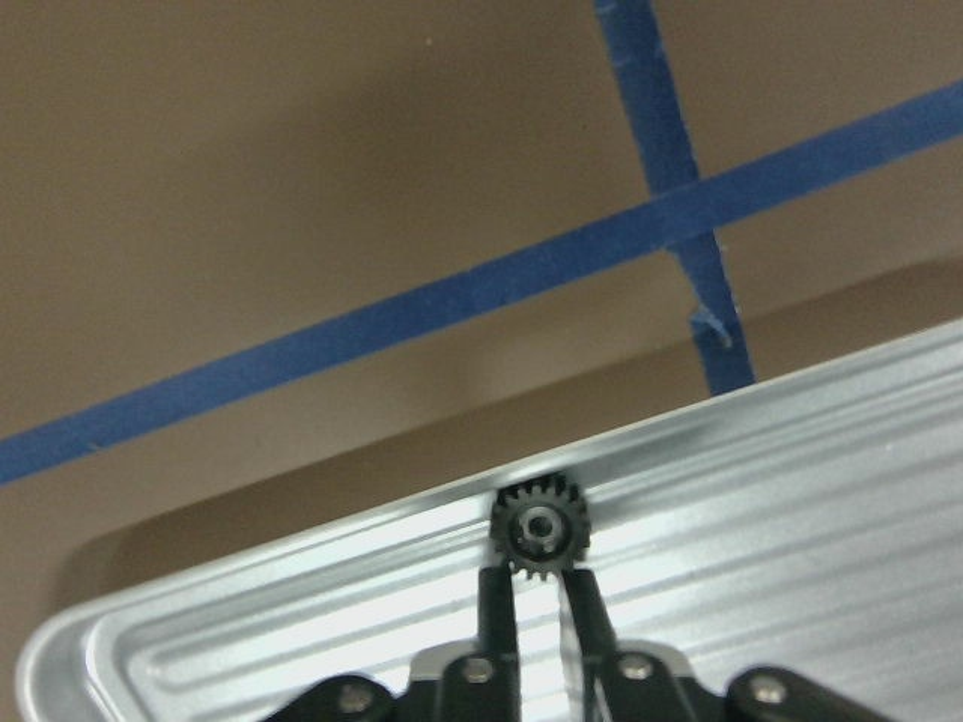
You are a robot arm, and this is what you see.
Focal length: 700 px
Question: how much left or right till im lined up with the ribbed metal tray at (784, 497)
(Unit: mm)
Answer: 54 mm right

